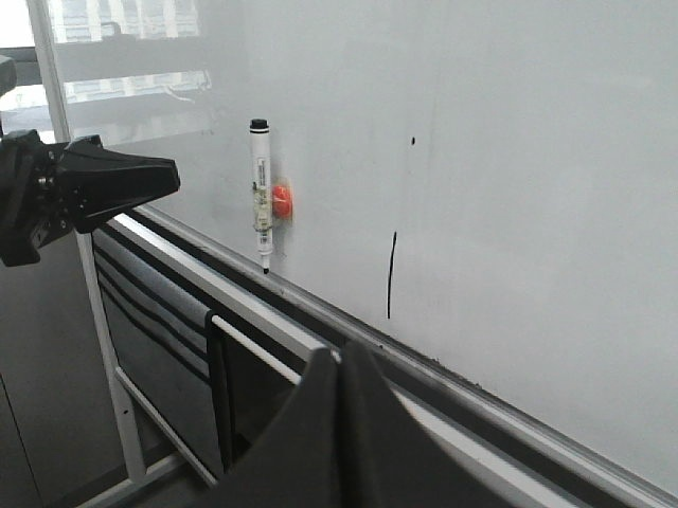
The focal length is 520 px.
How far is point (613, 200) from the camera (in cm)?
24.2
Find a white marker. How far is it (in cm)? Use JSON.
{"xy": [260, 129], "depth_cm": 40.4}
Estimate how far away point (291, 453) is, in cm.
7.2
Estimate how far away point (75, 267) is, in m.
0.97
